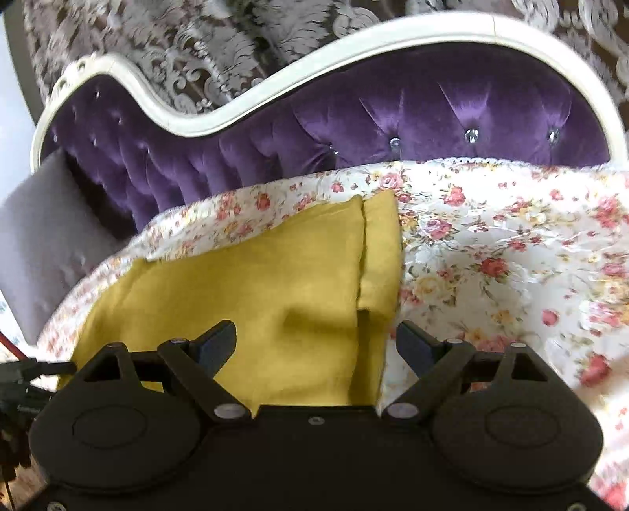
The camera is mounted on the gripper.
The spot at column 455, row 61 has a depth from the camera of 241 mm.
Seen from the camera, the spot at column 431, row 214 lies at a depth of 259 mm.
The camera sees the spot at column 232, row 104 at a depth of 446 mm.
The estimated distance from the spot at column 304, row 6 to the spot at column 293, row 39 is 58 mm.
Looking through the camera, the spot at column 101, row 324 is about 305 mm away.
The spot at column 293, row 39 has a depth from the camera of 333 mm.
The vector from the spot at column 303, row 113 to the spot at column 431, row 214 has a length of 224 mm.
